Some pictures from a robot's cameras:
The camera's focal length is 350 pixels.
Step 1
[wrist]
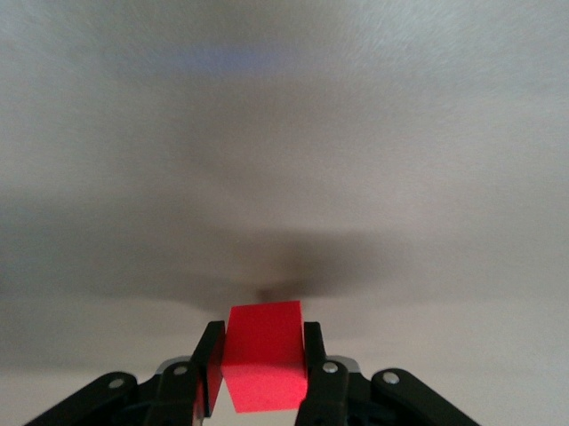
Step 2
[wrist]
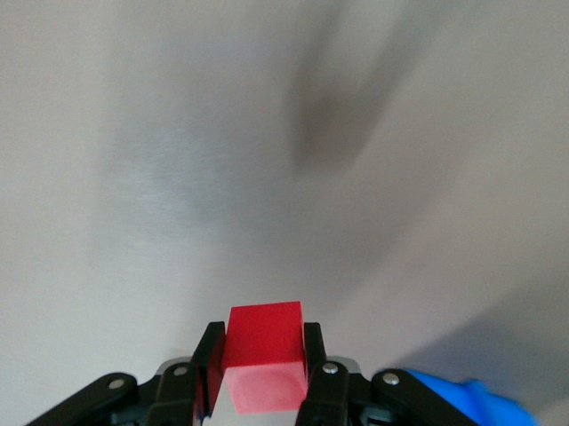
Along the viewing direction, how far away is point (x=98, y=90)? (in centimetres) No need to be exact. About 20 centimeters.
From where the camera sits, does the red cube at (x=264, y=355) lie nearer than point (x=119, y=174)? Yes.
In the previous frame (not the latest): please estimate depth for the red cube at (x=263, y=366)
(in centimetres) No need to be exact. Depth: 14 centimeters.
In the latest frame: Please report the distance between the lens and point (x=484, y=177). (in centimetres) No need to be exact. Estimated at 24 centimeters.
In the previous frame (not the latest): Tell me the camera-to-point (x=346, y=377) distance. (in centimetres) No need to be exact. 11 centimeters, roughly.
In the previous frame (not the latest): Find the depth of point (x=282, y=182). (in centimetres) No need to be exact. 15 centimeters.
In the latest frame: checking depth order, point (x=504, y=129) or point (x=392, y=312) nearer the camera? Point (x=504, y=129) is nearer the lens.
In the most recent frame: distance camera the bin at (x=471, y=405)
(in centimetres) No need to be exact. Its depth is about 41 centimeters.
